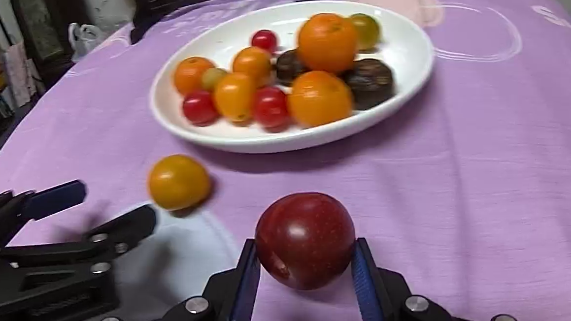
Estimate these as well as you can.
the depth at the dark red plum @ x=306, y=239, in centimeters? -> Measured from the camera, the dark red plum @ x=306, y=239 is 10.0 centimeters away.
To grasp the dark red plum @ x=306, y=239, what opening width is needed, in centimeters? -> The estimated width of the dark red plum @ x=306, y=239 is 3.7 centimeters.
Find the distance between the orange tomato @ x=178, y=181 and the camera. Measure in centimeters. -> Seen from the camera, the orange tomato @ x=178, y=181 lies at a depth of 17.4 centimeters.
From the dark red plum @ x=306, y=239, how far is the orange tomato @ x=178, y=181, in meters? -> Measured point to point, the dark red plum @ x=306, y=239 and the orange tomato @ x=178, y=181 are 0.110 meters apart.
